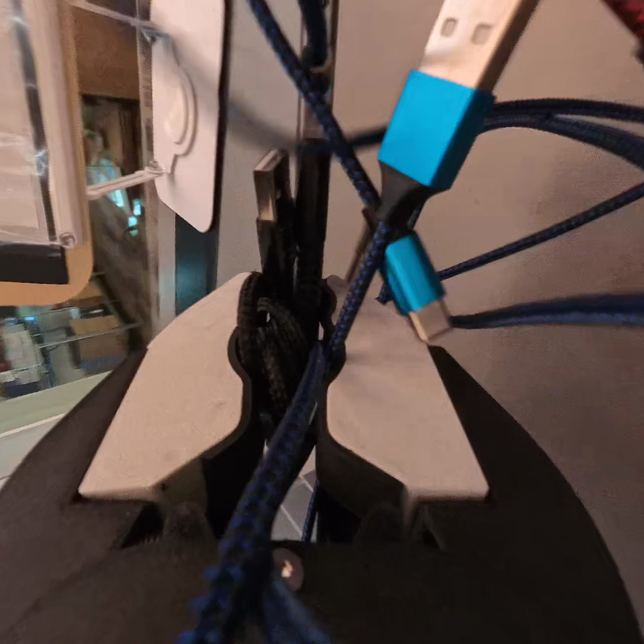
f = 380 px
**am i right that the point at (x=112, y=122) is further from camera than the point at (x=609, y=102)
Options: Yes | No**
Yes

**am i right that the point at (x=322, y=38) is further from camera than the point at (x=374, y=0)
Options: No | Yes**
No

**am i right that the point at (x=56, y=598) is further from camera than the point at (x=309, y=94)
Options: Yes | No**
No

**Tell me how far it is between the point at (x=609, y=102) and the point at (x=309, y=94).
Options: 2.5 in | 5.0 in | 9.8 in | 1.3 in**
5.0 in

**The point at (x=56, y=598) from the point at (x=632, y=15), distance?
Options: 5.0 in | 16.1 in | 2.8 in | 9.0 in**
5.0 in

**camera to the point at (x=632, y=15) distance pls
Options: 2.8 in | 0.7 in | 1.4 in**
2.8 in

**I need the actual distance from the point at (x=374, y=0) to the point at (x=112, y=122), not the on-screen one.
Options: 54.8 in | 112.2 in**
112.2 in

